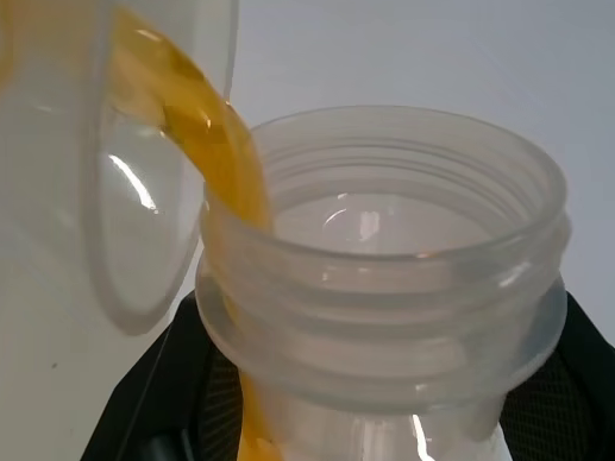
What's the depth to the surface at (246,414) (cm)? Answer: 7.5
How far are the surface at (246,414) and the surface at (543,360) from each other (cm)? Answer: 4.7
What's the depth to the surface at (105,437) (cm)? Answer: 6.0
